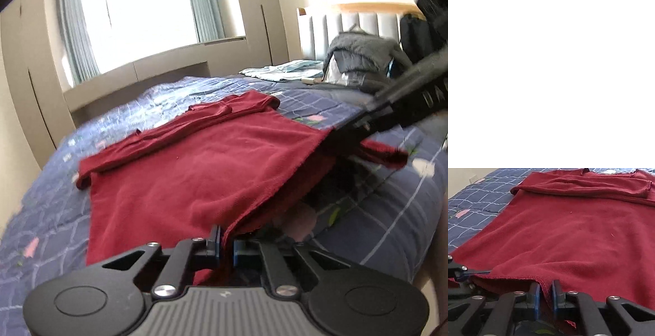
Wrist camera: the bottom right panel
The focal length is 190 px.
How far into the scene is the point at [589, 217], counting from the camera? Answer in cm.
About 36.6 cm
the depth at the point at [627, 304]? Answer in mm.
About 85 mm
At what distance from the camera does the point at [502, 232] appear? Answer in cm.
About 38.8 cm
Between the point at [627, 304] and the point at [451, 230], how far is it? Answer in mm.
About 469 mm
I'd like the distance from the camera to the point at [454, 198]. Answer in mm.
About 624 mm
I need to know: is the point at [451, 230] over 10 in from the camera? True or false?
True
